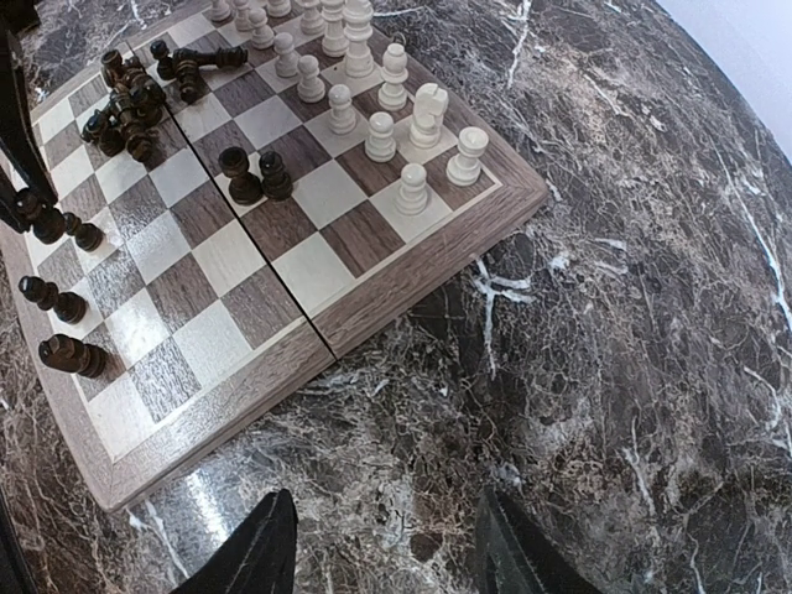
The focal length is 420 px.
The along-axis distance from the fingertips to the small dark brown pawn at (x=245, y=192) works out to 5.3 in.
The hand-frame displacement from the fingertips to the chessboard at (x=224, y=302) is 3.0 in to the left, 0.2 in up and 4.2 in forward.
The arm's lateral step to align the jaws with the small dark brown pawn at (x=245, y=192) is 2.7 in to the left.
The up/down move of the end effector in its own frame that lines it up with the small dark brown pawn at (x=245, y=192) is 1.9 in up.
